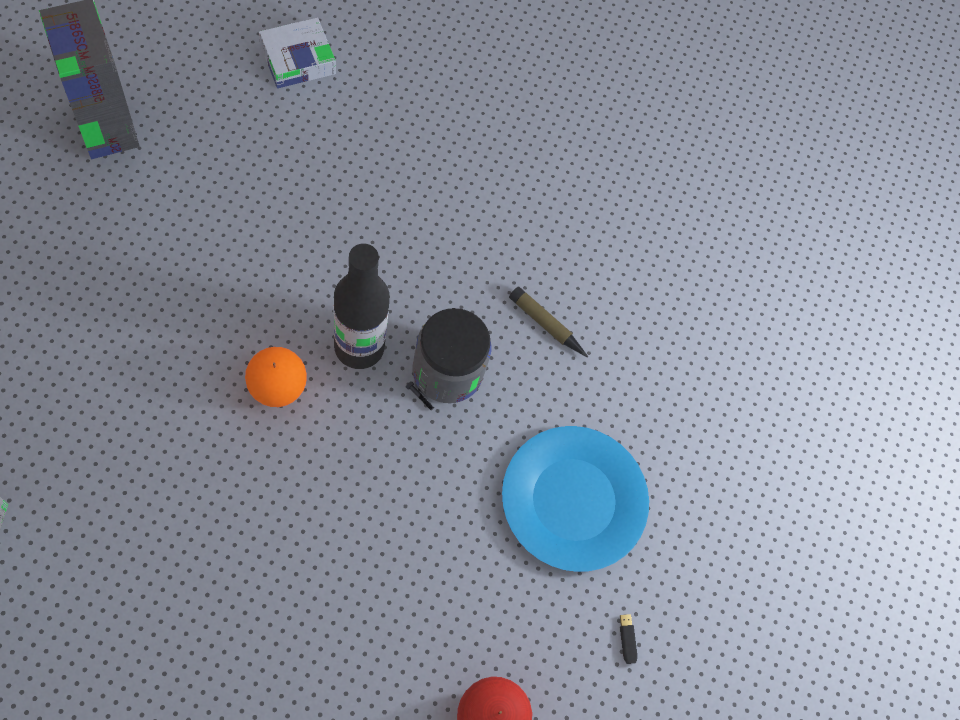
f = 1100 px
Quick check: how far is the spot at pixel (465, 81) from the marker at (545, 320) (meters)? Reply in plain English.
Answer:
Close to 0.37 metres.
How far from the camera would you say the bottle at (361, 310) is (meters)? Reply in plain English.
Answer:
Approximately 1.16 metres.
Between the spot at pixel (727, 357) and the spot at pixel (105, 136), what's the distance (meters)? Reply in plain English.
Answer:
The distance is about 0.81 metres.
